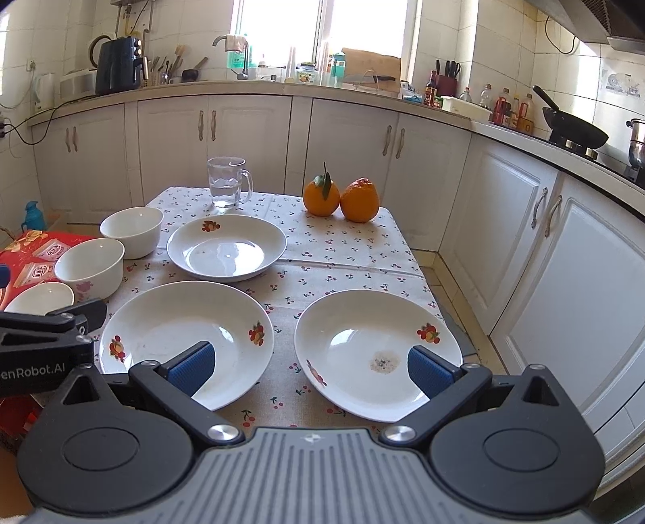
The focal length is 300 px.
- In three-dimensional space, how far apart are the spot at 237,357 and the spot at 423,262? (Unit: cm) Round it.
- 146 cm
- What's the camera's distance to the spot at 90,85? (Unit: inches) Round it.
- 42 in
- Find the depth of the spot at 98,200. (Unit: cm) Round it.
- 135 cm
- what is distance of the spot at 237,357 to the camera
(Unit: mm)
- 300 mm
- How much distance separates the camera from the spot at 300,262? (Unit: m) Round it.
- 0.47 m
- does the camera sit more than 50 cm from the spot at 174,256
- no
